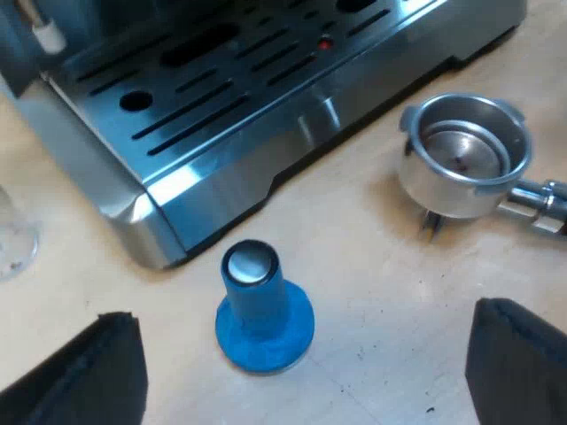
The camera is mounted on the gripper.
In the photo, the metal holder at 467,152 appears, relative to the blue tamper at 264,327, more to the right.
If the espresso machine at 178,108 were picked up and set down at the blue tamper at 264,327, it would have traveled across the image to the right.
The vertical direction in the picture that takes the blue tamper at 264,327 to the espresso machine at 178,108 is up.
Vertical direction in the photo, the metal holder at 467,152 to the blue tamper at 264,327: down.
